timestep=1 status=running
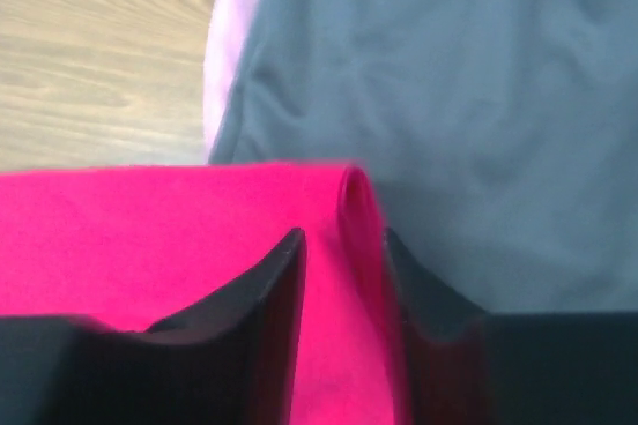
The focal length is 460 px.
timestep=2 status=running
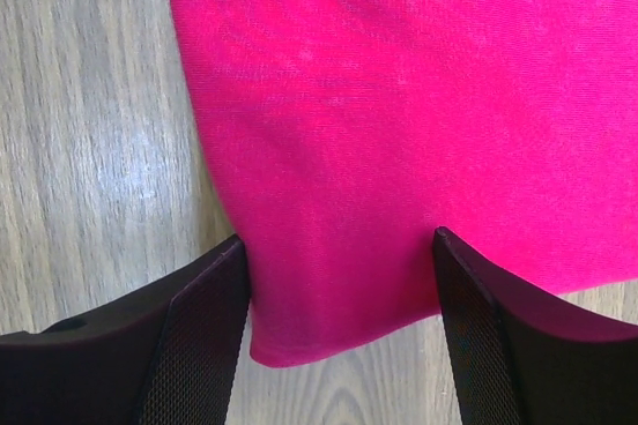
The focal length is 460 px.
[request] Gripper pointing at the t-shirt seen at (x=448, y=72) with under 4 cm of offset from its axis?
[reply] No
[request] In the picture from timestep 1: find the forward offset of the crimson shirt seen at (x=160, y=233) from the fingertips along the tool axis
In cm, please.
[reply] About 4.5 cm
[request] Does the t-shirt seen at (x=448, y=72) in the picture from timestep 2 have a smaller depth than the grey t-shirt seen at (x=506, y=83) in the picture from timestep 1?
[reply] Yes
